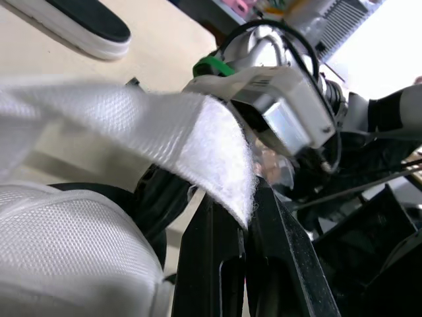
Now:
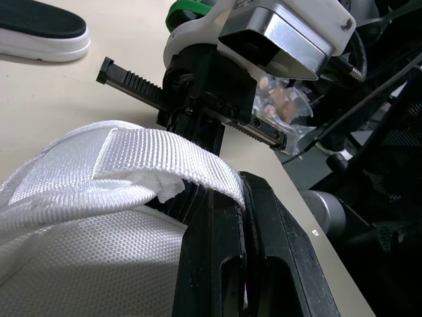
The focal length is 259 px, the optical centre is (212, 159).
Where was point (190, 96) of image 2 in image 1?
hidden
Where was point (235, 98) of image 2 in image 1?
hidden
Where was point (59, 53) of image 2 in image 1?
[98, 50]
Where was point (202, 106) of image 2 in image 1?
hidden
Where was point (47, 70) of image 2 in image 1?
[81, 60]
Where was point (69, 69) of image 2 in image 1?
[100, 66]
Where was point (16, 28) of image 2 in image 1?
[73, 16]
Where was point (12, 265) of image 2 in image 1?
out of view
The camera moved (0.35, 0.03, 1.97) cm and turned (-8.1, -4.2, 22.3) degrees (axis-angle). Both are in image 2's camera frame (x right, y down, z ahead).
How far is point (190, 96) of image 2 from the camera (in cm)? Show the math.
Match in image 1: hidden, so can't triangulate
Depth: about 14.1 cm
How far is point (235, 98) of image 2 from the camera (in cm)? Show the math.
Match in image 1: hidden, so can't triangulate
Depth: about 14.1 cm
